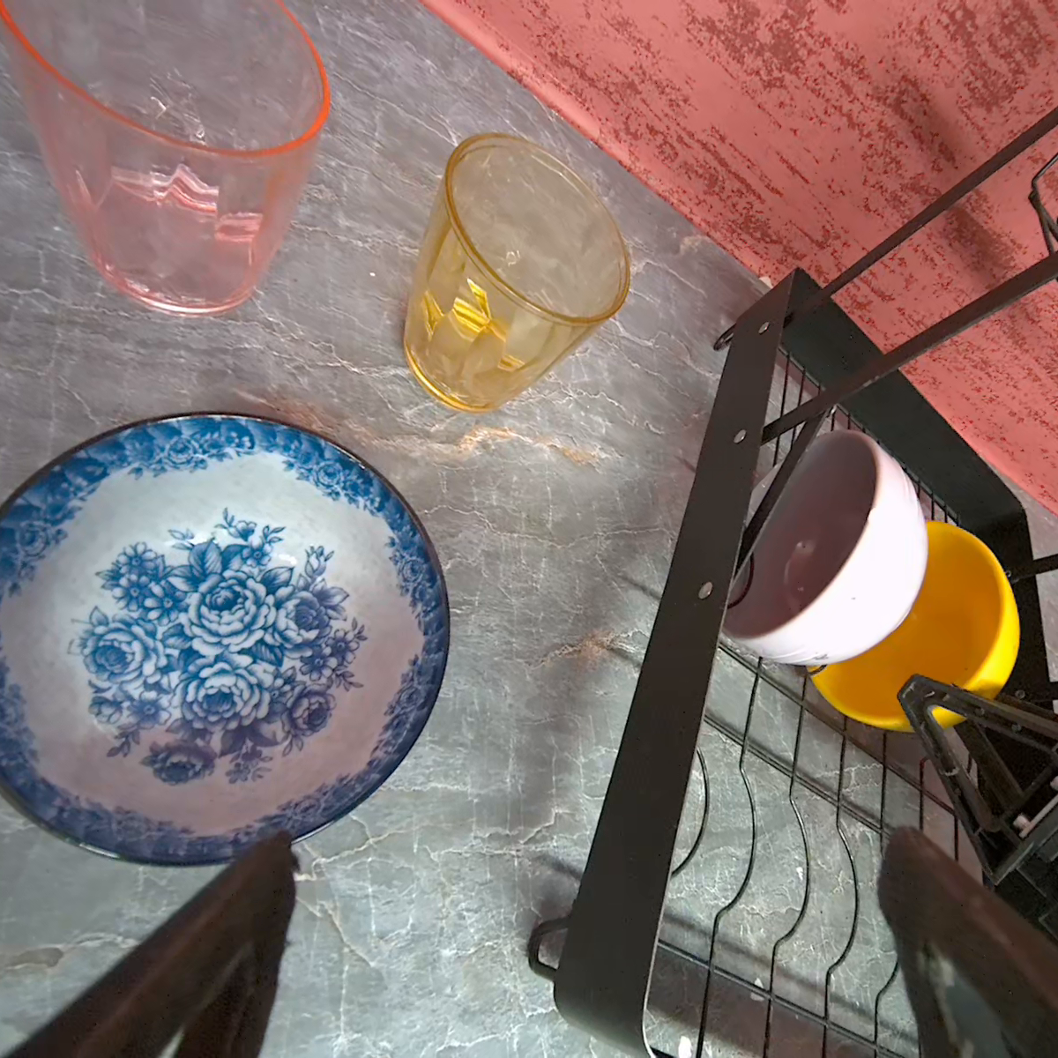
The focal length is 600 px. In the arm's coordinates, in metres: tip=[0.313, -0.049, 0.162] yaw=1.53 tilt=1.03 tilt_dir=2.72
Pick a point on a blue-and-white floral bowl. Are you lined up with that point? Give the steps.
Blue-and-white floral bowl: at (197, 611)
Where the gripper would land if it went straight down: (348, 853)
Error right in the picture: about -0.064 m
Error up in the picture: about 0.069 m
Picture right, in the arm's axes = (cos(yaw), sin(yaw)) = (cos(1.53), sin(1.53)) = (0.041, 0.999)
Picture up, in the arm's axes = (-sin(yaw), cos(yaw)) = (-0.999, 0.041)
Move = error right * picture right + error up * picture up = -0.064 * (0.041, 0.999) + 0.069 * (-0.999, 0.041) = (-0.072, -0.061) m
Target = tip + move = (0.313, -0.049) + (-0.072, -0.061) = (0.241, -0.110) m
Distance to move = sqrt((-0.072)^2 + (-0.061)^2) = 0.094 m
Lined up (within 0.02 m)? 0.094 >= 0.02, so no
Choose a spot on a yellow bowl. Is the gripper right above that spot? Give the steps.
Yellow bowl: at (956, 637)
Where the gripper would land if it went straight down: (348, 853)
Error right in the picture: about 0.247 m
Error up in the picture: about 0.085 m
Picture right, in the arm's axes = (cos(yaw), sin(yaw)) = (cos(1.53), sin(1.53)) = (0.041, 0.999)
Picture up, in the arm's axes = (-sin(yaw), cos(yaw)) = (-0.999, 0.041)
Move = error right * picture right + error up * picture up = 0.247 * (0.041, 0.999) + 0.085 * (-0.999, 0.041) = (-0.075, 0.250) m
Target = tip + move = (0.313, -0.049) + (-0.075, 0.250) = (0.238, 0.201) m
Distance to move = sqrt((-0.075)^2 + 0.250^2) = 0.261 m
Lined up (within 0.02 m)? 0.261 >= 0.02, so no
